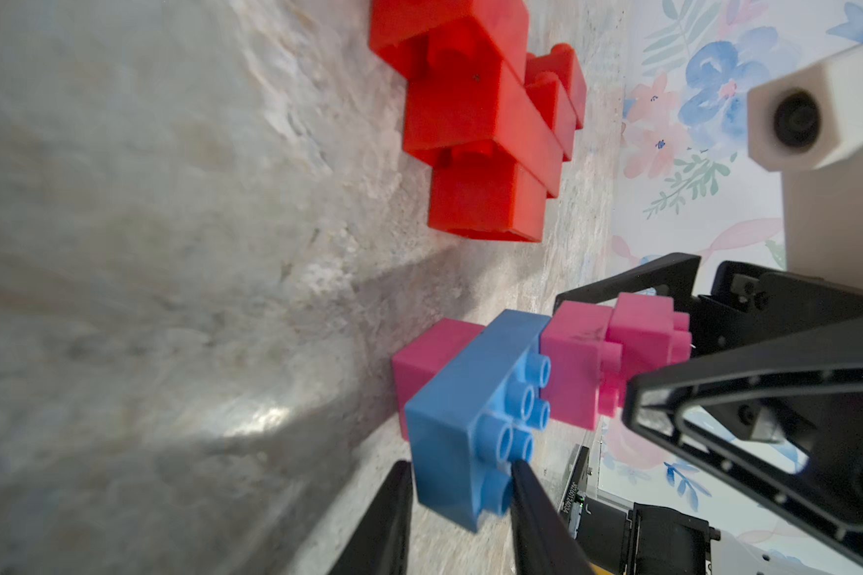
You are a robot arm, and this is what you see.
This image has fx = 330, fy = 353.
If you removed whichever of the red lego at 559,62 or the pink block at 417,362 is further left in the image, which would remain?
the red lego
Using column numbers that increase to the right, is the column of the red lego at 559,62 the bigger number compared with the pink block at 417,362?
yes
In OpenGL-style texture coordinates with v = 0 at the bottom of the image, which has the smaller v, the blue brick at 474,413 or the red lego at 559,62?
the blue brick
